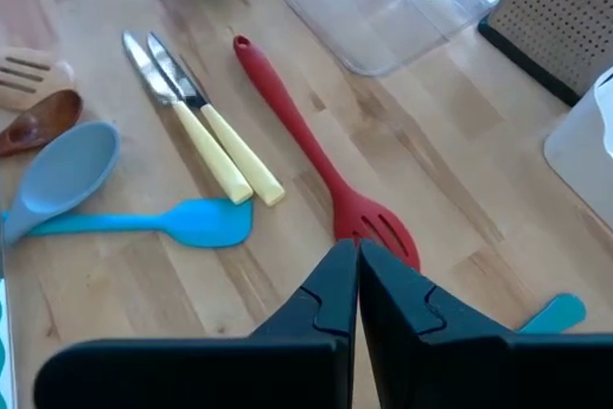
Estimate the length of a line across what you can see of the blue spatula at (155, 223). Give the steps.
Actual size ≈ 15.7 cm
Edge pixels: (44, 223), (251, 223)
Size in the image = 251 − 44 = 207 px
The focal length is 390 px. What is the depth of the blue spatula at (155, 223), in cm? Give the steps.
Distance from the camera = focal length × actual size / size in the image = 390 × 15.7 / 207 = 29.6 cm
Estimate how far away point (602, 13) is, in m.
0.295
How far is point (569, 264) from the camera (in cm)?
30.1
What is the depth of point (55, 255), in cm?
28.8
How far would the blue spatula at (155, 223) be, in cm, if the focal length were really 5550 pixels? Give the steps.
Distance from the camera = focal length × actual size / size in the image = 5550 × 15.7 / 207 = 420.9 cm
